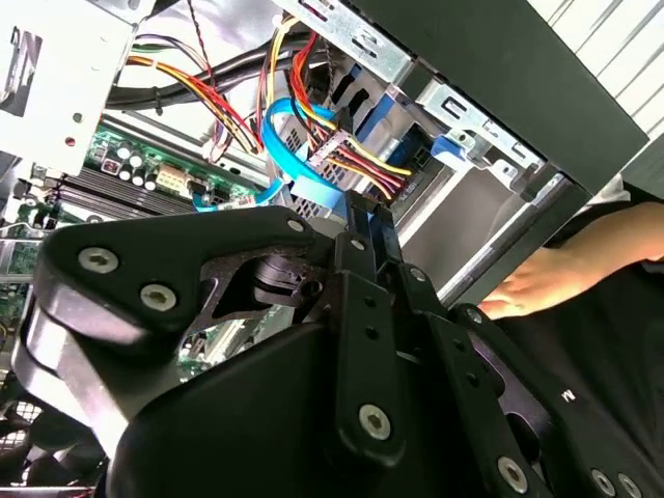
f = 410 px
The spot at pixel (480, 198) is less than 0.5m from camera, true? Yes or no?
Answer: yes
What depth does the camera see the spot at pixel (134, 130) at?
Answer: About 0.301m.
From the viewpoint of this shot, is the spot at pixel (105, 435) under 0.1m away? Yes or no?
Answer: yes
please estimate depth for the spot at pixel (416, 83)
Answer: Close to 0.159m.
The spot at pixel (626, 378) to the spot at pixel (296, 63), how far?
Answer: Approximately 0.658m.
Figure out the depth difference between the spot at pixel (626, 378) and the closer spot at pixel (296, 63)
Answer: 0.408m farther.
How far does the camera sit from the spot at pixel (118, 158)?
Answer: Roughly 0.301m from the viewpoint.
